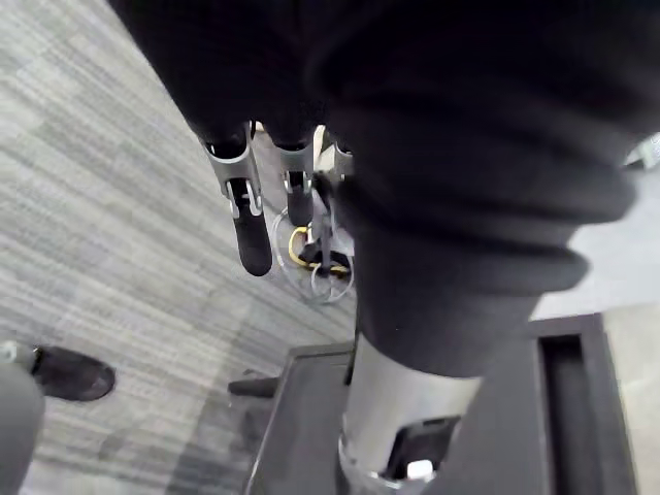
The real-world distance between the spot at column 48, row 143 and the spot at column 103, row 320 is approximately 31.1 cm.
The range from the camera to the spot at column 382, row 279 is 5.8 cm.
In camera coordinates, the spot at column 103, row 320 has a depth of 50.1 cm.
In camera coordinates, the spot at column 503, row 378 has a depth of 22.5 cm.
The estimated depth of the spot at column 28, row 87 from the camera is 51.5 cm.
The depth of the spot at column 48, row 143 is 51.3 cm.
The camera is separated from the spot at column 8, row 165 by 47.1 cm.
The camera depth at the spot at column 120, row 294 is 52.4 cm.
